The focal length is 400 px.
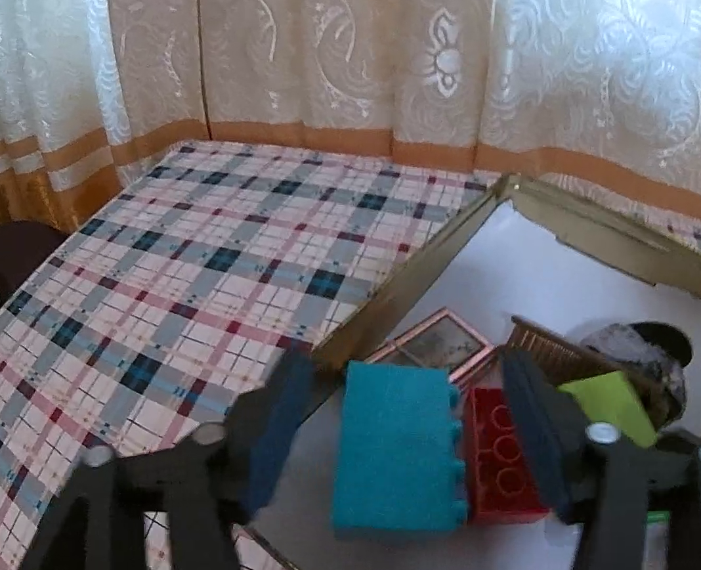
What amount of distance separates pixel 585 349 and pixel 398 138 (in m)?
0.278

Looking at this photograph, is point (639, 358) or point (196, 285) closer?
point (639, 358)

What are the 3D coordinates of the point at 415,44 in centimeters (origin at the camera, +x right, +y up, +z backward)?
(5.1, 21.0, -30.5)

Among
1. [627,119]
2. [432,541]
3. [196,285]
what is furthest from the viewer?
[627,119]

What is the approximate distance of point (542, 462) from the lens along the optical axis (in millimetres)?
77

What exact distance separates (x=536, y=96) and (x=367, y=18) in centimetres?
17.0

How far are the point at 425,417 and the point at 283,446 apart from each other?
5.9 cm

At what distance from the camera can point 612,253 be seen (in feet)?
0.848

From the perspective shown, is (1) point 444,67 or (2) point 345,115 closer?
(1) point 444,67

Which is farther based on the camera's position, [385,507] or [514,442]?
[514,442]

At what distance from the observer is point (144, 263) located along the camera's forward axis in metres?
0.290

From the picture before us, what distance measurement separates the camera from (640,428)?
11.4 centimetres

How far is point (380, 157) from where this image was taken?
397 millimetres

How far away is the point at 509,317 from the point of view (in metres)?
0.231

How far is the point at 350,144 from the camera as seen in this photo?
0.401 meters

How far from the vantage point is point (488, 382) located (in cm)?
19.5

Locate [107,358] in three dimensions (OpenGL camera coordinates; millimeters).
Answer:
(-159, -49, -223)

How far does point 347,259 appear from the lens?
0.288 meters

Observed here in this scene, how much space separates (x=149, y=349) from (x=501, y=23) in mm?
355

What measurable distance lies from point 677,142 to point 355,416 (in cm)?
38.3

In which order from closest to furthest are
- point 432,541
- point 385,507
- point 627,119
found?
point 385,507 < point 432,541 < point 627,119

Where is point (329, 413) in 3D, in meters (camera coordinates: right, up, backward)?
(-0.011, -0.062, -0.187)

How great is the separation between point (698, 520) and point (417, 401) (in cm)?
10.2
